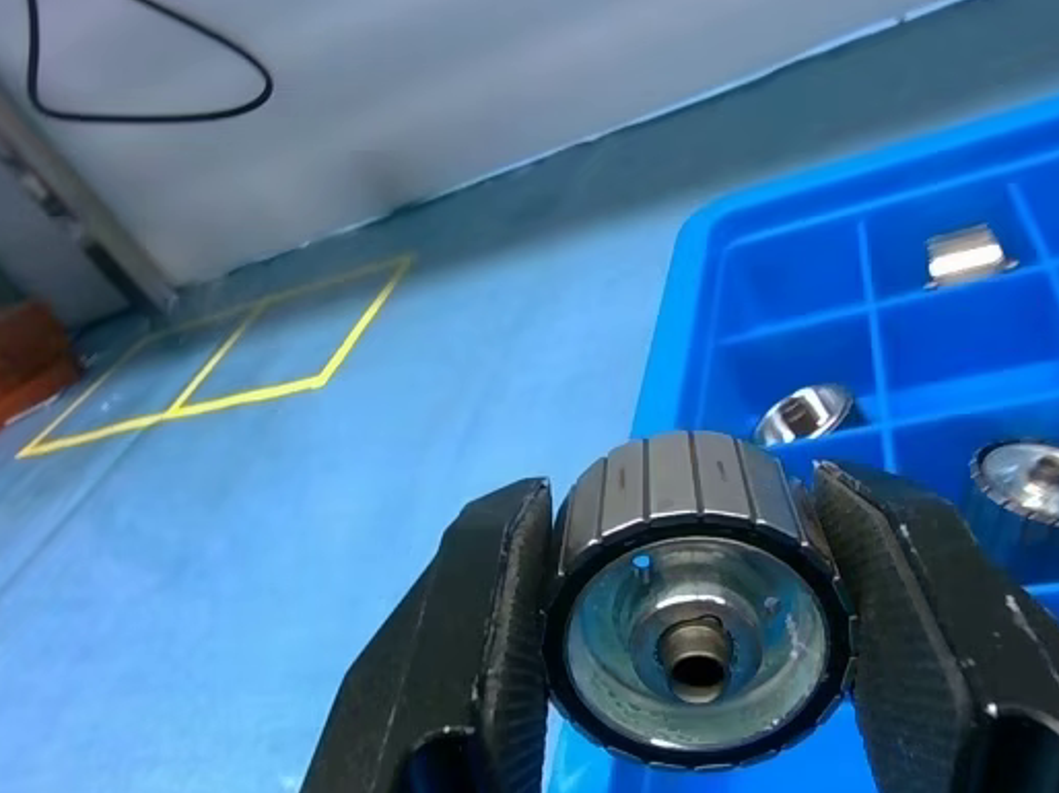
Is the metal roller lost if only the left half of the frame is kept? Yes
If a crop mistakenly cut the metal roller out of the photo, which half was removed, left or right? Right
